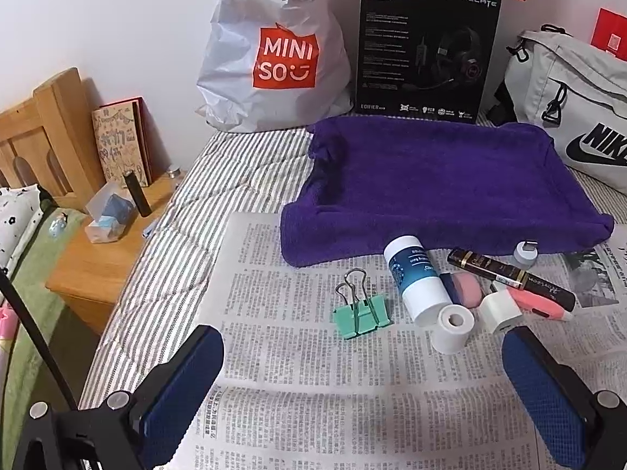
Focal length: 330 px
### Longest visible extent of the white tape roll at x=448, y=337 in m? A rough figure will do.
about 0.04 m

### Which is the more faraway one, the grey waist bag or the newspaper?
the grey waist bag

